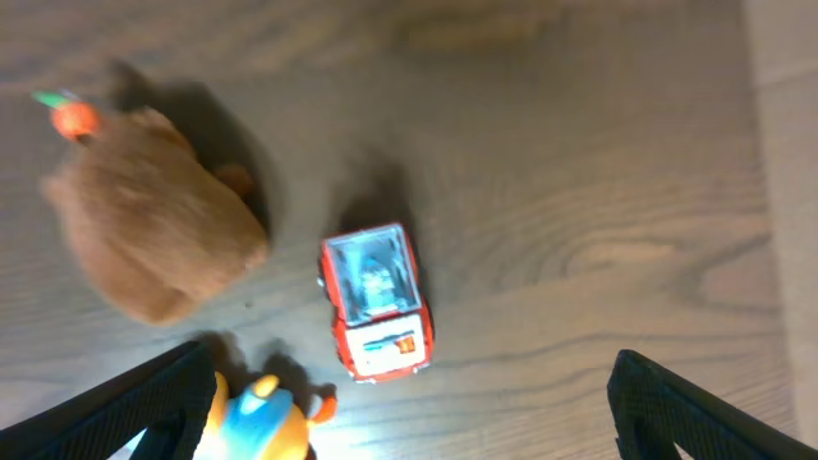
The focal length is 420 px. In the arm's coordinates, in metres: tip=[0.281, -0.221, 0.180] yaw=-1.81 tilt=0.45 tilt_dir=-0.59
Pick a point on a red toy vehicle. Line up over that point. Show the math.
Red toy vehicle: at (367, 267)
Spot straight below the gripper: (367, 294)
Offset right in the picture ~ 0.000 m
Offset up in the picture ~ 0.014 m
Picture right, in the arm's axes = (cos(yaw), sin(yaw)) = (cos(-1.81), sin(-1.81)) = (-0.237, -0.972)
Picture up, in the arm's axes = (-sin(yaw), cos(yaw)) = (0.972, -0.237)
Move = offset right * picture right + offset up * picture up = 0.000 * (-0.237, -0.972) + 0.014 * (0.972, -0.237) = (0.014, -0.003) m
New position = tip + move = (0.281, -0.221) + (0.014, -0.003) = (0.295, -0.224) m
Length of the move = sqrt(0.014**2 + (-0.003)**2) = 0.014 m
Lined up before the move (within 0.02 m)? 0.014 < 0.02, so yes
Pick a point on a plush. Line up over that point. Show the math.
Plush: at (162, 231)
Spot straight below the gripper: (367, 294)
Offset right in the picture ~ -0.099 m
Offset up in the picture ~ 0.032 m
Picture right, in the arm's axes = (cos(yaw), sin(yaw)) = (cos(-1.81), sin(-1.81)) = (-0.237, -0.972)
Picture up, in the arm's axes = (-sin(yaw), cos(yaw)) = (0.972, -0.237)
Move = offset right * picture right + offset up * picture up = -0.099 * (-0.237, -0.972) + 0.032 * (0.972, -0.237) = (0.055, 0.089) m
New position = tip + move = (0.281, -0.221) + (0.055, 0.089) = (0.336, -0.132) m
Length of the move = sqrt(0.055**2 + 0.089**2) = 0.105 m
Lined up before the move (within 0.02 m)? 0.105 >= 0.02, so no
